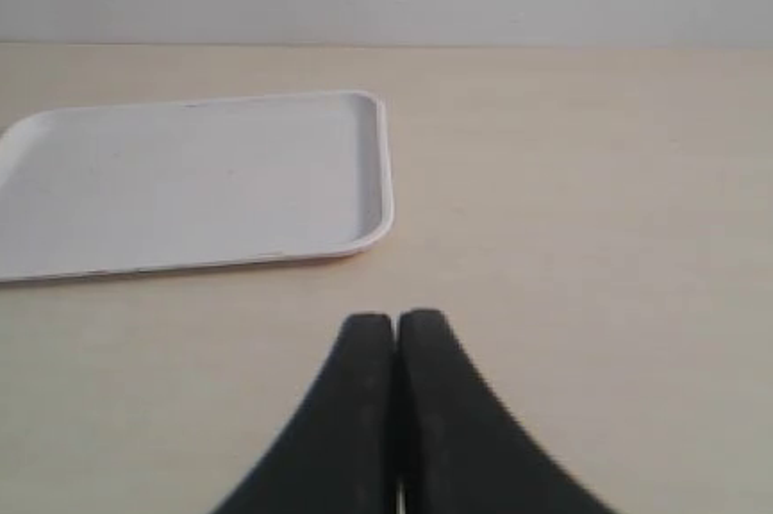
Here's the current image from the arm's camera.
- What forward advance puts the fingertips level with the tray at (170, 186)?
- ~40.2 cm.
- To get my fingers lined up with the tray at (170, 186), which way and how far do I move sideways?
- Left by 12.6 cm.
